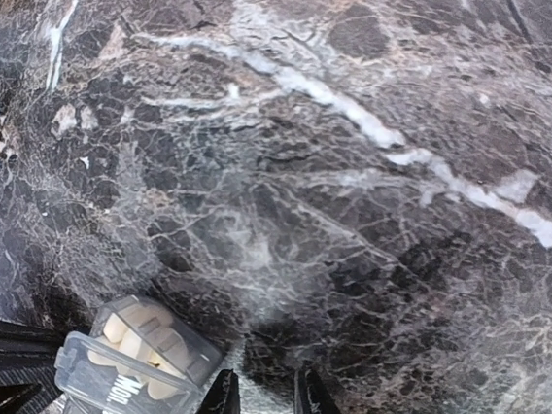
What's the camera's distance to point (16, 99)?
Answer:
I'd estimate 4.7 inches.
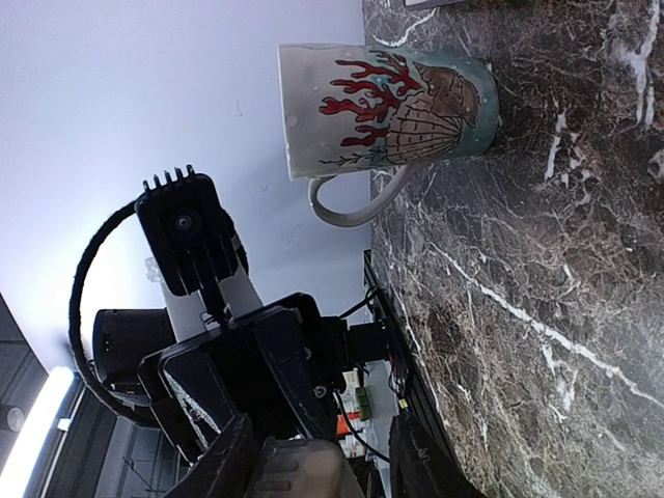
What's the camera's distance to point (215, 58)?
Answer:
I'd estimate 20.2 inches.
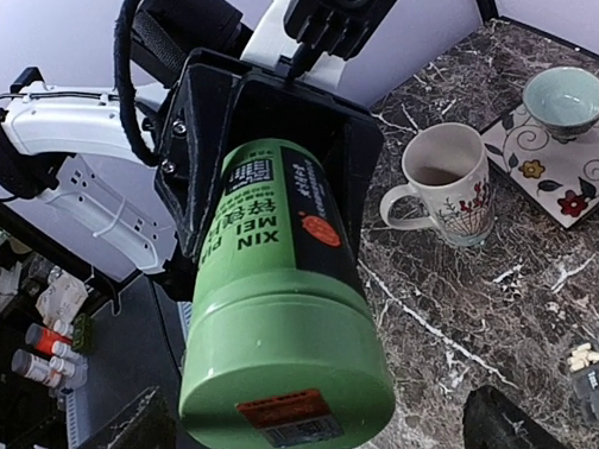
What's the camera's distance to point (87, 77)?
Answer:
I'd estimate 22.1 inches.
